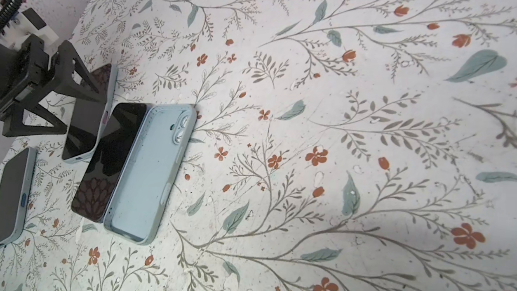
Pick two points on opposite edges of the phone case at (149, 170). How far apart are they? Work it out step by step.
Actual size: about 15.4 cm
Edge pixels: (125, 238), (173, 105)
Size in pixels = sqrt((173 - 125)^2 + (238 - 105)^2) = 141 px
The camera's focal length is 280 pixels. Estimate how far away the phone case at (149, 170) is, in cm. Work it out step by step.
Distance from the camera = focal length * actual size / size in pixels = 280 * 15.4 / 141 = 30.6 cm
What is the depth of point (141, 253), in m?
0.28
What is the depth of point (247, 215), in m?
0.24
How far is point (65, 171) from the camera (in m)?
0.40
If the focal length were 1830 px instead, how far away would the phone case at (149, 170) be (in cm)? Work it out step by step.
Distance from the camera = focal length * actual size / size in pixels = 1830 * 15.4 / 141 = 199.9 cm
